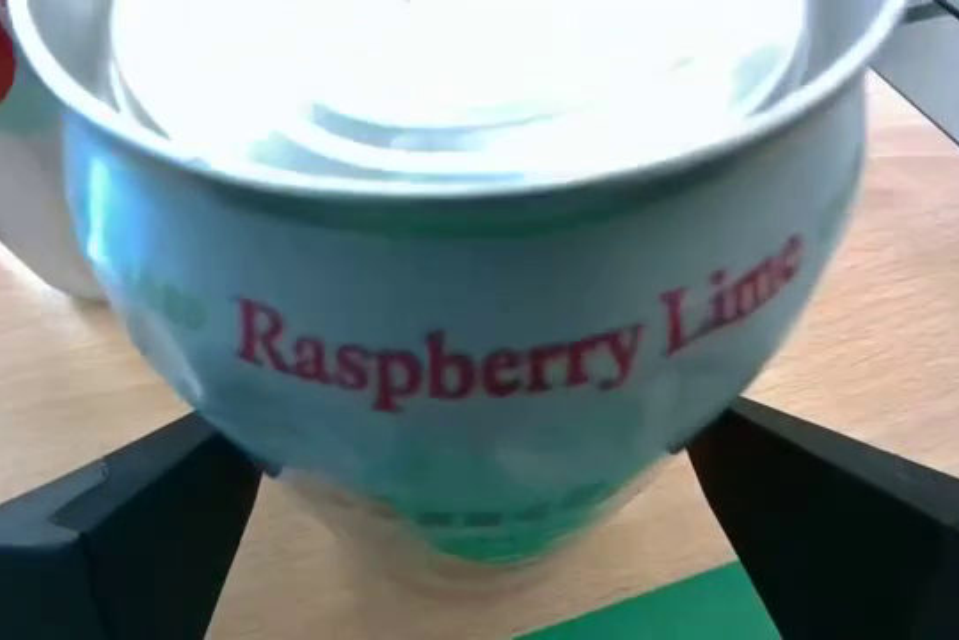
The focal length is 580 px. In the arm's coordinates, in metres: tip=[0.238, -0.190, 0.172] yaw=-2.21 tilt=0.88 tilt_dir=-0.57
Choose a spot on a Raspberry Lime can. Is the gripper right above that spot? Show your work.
Raspberry Lime can: at (457, 303)
Spot straight below the gripper: (493, 474)
Offset right in the image ≈ -0.004 m
Offset up in the image ≈ -0.010 m, ignoring height (the point only appears above the landing spot because of the viewpoint)
Image right, in the arm's axes = (cos(yaw), sin(yaw)) = (cos(-2.21), sin(-2.21)) = (-0.597, -0.803)
Image up, in the arm's axes = (-sin(yaw), cos(yaw)) = (0.803, -0.597)
Move = offset right × image right + offset up × image up = -0.004 × (-0.597, -0.803) + (-0.010) × (0.803, -0.597) = (-0.006, 0.009) m
Target = tip + move = (0.238, -0.190) + (-0.006, 0.009) = (0.232, -0.181) m
Distance to move = √((-0.006)² + 0.009²) = 0.011 m
Lined up (within 0.02 m)? 0.011 < 0.02, so yes
